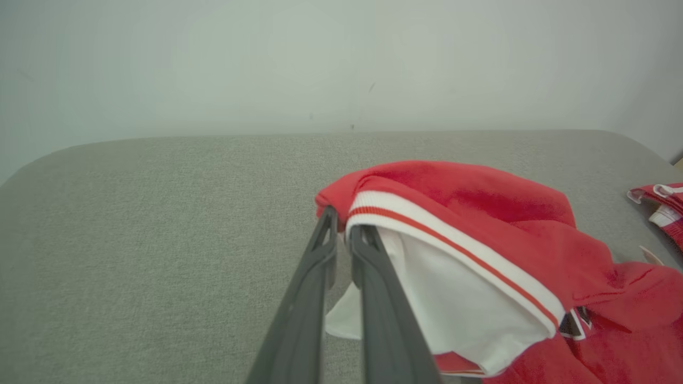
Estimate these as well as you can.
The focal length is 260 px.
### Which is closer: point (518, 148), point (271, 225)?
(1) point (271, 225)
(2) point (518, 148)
1

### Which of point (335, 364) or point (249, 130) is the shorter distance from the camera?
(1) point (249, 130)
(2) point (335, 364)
2

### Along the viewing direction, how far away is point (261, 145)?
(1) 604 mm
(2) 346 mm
2

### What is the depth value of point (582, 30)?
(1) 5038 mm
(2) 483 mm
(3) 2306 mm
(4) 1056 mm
2

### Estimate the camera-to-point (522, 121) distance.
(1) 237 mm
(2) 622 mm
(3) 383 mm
2

